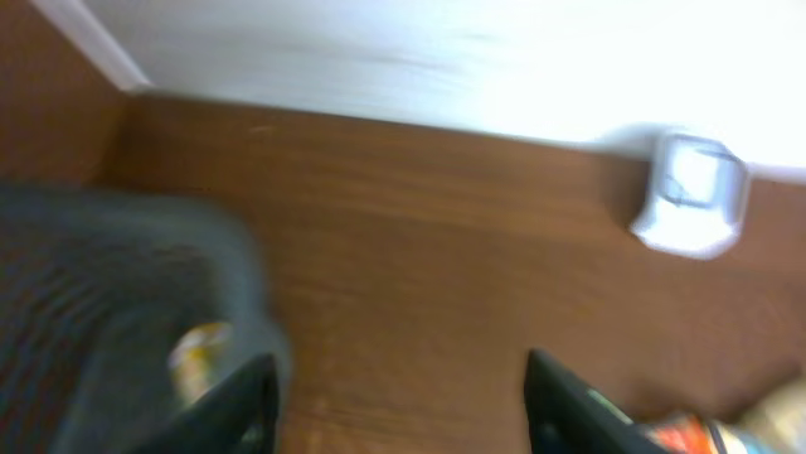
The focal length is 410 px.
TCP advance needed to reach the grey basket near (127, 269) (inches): 10.4
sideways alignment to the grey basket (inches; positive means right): -10.5
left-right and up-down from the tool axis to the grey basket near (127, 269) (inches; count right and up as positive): -10.5, -5.4
